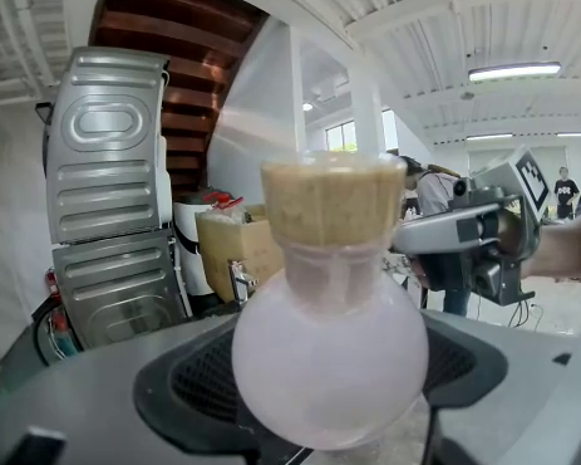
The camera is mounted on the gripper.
<question>Estimate the distance from the camera to the surface at (319, 98). Report lengths in m. Format: JSON</question>
<answer>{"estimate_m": 2.58}</answer>
<question>For the log: distance between the surface at (196, 153) and the surface at (434, 68)? Report lengths in m. Format: JSON</question>
<answer>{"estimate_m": 3.28}</answer>
<question>Depth to the surface at (196, 153), please. Report lengths in m. Format: JSON</question>
<answer>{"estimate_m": 2.14}</answer>
